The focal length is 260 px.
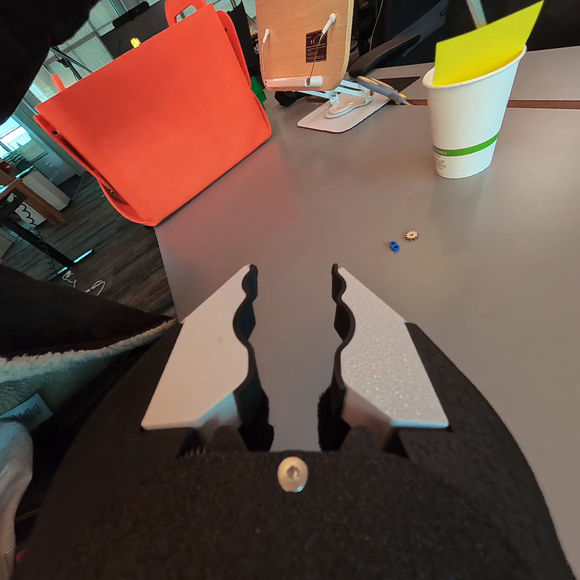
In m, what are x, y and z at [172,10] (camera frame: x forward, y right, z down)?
(0.633, -0.273, -0.653)

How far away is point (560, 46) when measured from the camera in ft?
2.042

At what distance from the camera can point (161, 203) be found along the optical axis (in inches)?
25.08

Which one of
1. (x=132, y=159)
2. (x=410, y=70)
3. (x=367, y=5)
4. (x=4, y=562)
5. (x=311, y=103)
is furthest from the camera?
(x=367, y=5)

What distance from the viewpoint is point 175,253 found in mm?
529

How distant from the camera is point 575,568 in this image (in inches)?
4.81

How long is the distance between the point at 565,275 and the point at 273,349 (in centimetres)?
26.8

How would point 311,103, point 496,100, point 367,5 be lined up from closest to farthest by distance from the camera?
point 496,100 → point 311,103 → point 367,5

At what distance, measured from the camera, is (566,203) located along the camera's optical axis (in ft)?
0.812

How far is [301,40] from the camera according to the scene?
19.72 inches

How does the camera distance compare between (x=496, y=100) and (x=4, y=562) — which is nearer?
(x=4, y=562)

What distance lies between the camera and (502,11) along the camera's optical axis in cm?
67.4

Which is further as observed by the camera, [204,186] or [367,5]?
[367,5]

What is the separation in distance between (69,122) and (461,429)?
700 millimetres

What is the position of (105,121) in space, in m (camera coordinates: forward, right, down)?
(0.516, -0.351, -0.321)

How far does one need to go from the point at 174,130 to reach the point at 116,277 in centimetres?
217.9

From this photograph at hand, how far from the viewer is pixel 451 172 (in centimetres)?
33.2

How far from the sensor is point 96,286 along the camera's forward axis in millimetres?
2377

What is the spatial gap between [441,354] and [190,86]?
0.714 meters

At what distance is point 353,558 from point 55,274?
4.097 metres

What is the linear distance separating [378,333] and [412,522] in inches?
2.05

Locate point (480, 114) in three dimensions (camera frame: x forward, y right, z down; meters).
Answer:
(0.275, 0.205, -0.187)

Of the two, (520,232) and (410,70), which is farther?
(410,70)
